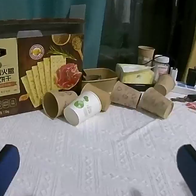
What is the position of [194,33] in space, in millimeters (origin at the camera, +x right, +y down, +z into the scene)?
(606, -398, 1011)

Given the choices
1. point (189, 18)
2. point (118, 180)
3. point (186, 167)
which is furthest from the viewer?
point (189, 18)

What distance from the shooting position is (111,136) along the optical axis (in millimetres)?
452

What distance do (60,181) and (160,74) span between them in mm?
609

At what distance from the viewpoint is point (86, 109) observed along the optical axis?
475mm

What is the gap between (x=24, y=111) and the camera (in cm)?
50.5

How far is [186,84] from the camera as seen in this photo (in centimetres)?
72.6

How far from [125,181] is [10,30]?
0.420 metres

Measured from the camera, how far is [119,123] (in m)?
0.506

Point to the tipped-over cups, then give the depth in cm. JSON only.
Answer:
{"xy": [83, 111], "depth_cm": 46.6}

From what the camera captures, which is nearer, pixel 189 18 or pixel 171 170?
pixel 171 170

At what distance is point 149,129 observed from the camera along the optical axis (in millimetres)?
486

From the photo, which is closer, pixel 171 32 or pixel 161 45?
pixel 171 32

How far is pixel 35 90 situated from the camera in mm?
503

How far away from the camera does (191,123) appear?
1.694 ft

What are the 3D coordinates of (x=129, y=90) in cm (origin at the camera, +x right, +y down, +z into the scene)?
(9.4, -2.1, 56.3)

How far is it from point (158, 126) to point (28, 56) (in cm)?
39.7
